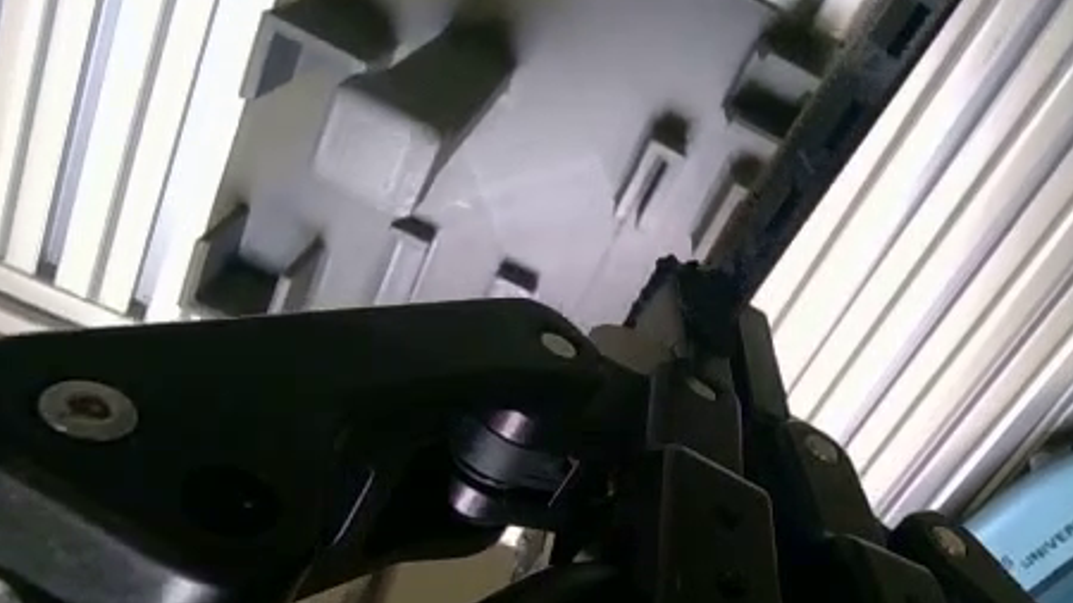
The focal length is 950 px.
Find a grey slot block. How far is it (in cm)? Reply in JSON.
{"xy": [335, 29], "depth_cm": 33.7}
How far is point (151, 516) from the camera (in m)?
0.065
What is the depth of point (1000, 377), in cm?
43.5
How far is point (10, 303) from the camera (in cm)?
42.7
